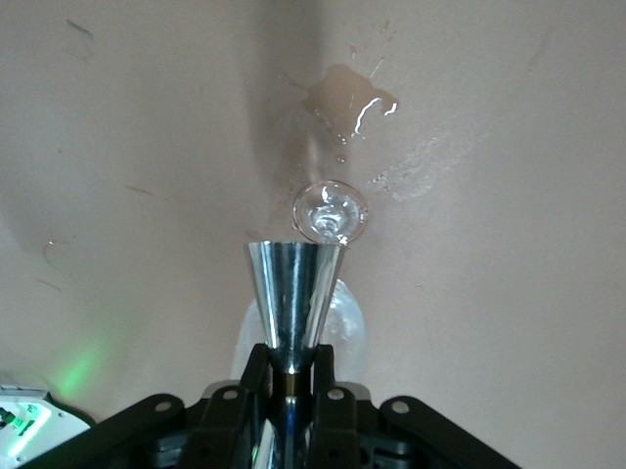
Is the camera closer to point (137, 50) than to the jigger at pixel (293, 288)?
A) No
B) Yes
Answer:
A)
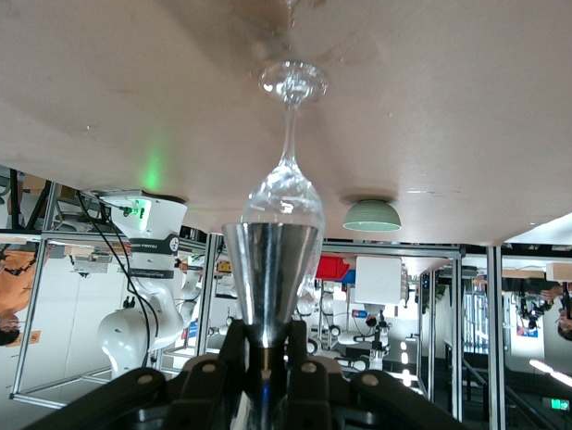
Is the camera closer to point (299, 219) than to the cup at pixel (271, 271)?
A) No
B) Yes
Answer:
A)
